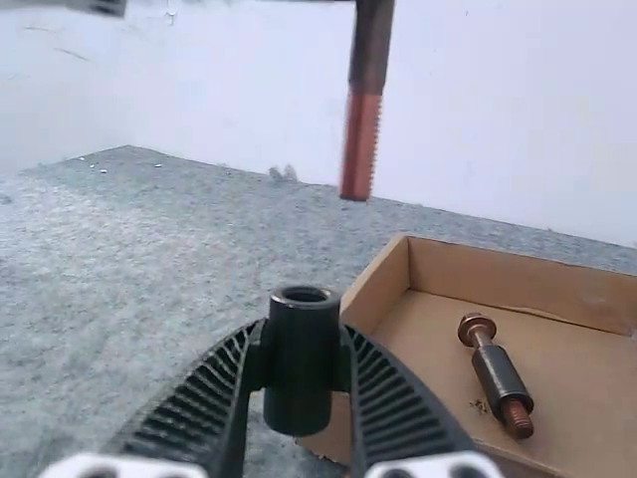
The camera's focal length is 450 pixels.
Prompt: For a two-finger grasp, how wide is the upright sleeve? Tell me briefly.
Response: I'd estimate 19 mm.

Prompt: The upright sleeve — how long is it? Tell me briefly.
Response: It's about 39 mm long.

Prompt: What's the camera's distance to the upright sleeve? Tell me briefly.
Response: Roughly 115 mm from the viewpoint.

